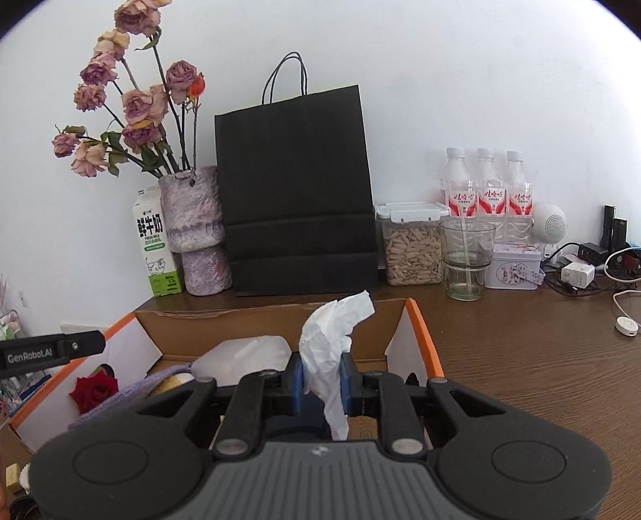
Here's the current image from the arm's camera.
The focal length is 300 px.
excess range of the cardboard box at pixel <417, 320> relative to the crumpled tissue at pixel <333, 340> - 4.3 inches
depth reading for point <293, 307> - 11.5 inches
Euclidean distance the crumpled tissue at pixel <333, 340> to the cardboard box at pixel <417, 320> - 5.2 inches
